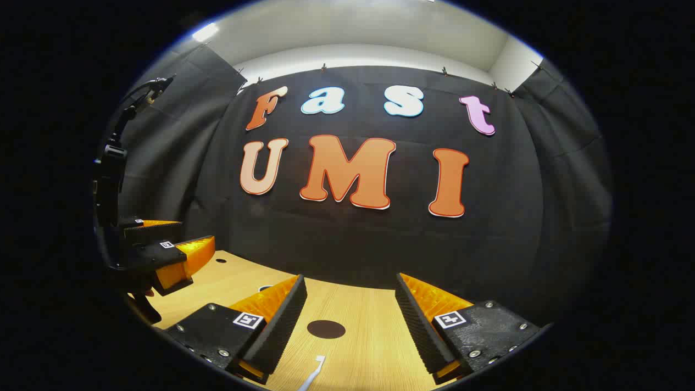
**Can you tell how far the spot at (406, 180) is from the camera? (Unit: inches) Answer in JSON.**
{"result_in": 23.9}

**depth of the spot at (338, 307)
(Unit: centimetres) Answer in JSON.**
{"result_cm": 39.7}

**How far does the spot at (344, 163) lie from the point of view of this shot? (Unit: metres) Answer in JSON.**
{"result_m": 0.662}

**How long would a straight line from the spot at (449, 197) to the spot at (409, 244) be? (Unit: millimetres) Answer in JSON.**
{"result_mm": 239}

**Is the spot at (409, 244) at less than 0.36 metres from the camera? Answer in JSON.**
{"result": false}

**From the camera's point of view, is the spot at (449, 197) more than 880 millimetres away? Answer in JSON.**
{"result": false}

